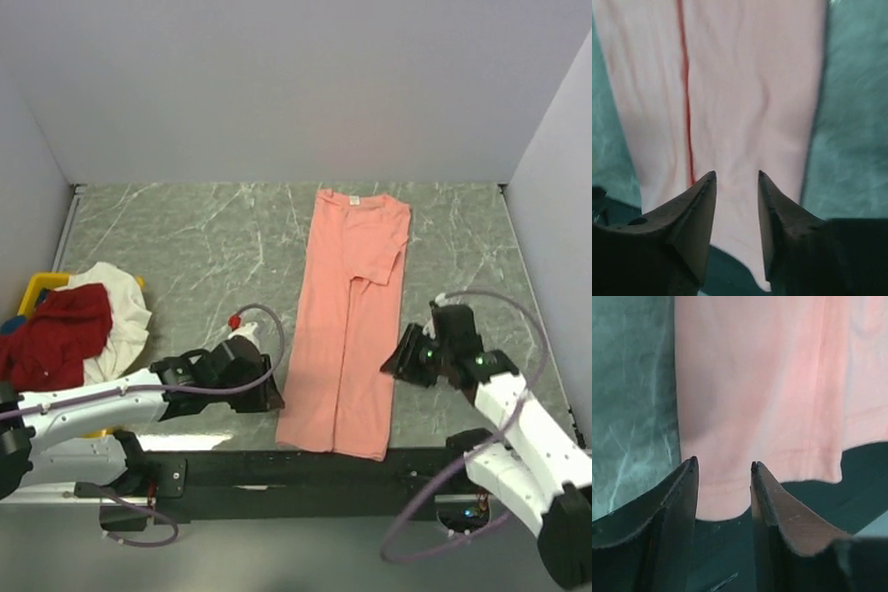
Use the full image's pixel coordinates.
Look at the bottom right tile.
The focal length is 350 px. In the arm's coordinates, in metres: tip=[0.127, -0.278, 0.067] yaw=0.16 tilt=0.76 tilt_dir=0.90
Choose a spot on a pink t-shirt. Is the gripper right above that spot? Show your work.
Pink t-shirt: pixel (802, 326)
Where the gripper would land: (668, 425)
Error right in the image ~ 0.089 m
Error up in the image ~ 0.048 m
Image right, in the arm's axes = (cos(yaw), sin(yaw)) = (cos(0.16), sin(0.16)) = (0.987, 0.159)
Image up, in the arm's axes = (-sin(yaw), cos(yaw)) = (-0.159, 0.987)
Move = error right * image right + error up * image up = 0.089 * (0.987, 0.159) + 0.048 * (-0.159, 0.987) = (0.080, 0.062) m
New position = tip + move = (0.127, -0.278) + (0.080, 0.062) = (0.207, -0.216) m
Distance to move = sqrt(0.080**2 + 0.062**2) = 0.101 m
Lined up (within 0.02 m)? 0.101 >= 0.02, so no
